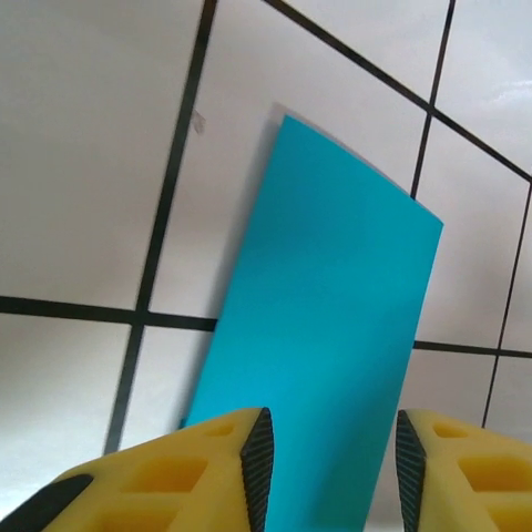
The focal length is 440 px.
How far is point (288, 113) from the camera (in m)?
0.141
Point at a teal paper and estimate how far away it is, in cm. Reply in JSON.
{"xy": [314, 335], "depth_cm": 15.8}
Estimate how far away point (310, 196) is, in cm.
15.0
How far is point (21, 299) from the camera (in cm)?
10.0
